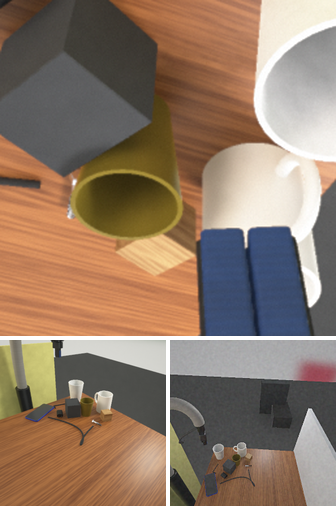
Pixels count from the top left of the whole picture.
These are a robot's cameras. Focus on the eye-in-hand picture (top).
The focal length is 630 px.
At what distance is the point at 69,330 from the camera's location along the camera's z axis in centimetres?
68.2

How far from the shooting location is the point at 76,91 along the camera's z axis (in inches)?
13.15

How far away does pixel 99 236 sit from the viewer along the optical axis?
556mm

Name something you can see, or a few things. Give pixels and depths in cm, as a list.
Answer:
- box [72, 81]: 32.9 cm
- mug [265, 197]: 42.8 cm
- block [165, 245]: 48.5 cm

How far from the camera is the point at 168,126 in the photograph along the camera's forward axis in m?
0.417

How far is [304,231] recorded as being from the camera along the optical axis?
395 mm

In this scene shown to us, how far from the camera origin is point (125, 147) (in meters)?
0.380

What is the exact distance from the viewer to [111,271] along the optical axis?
23.47 inches

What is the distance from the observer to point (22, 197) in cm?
51.9
